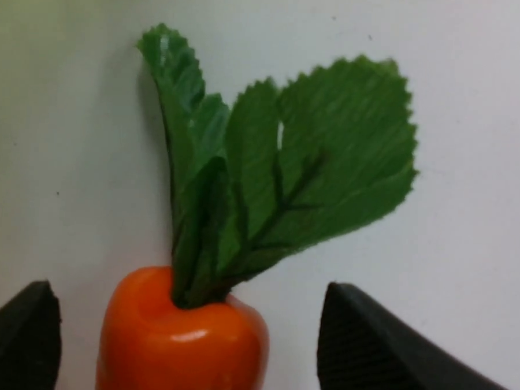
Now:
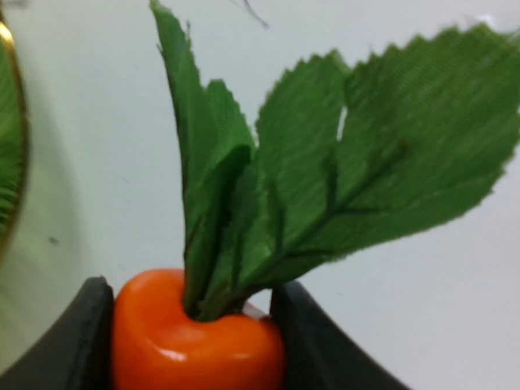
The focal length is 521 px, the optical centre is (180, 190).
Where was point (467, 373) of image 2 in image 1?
out of view
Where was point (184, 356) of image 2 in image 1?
moved
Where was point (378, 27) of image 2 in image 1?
out of view
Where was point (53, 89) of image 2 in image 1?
out of view
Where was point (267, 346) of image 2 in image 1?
on the gripper
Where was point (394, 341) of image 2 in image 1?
out of view
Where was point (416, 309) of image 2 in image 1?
out of view
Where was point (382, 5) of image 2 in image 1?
out of view
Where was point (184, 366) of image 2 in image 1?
moved
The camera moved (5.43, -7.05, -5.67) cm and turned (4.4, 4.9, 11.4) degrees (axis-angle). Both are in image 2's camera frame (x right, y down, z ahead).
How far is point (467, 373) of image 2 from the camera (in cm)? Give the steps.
Match in image 1: out of view, so can't triangulate
Estimated depth ≈ 25.2 cm
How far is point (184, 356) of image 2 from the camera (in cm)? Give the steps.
Match in image 1: it moved, so can't triangulate
Estimated depth ≈ 8.4 cm
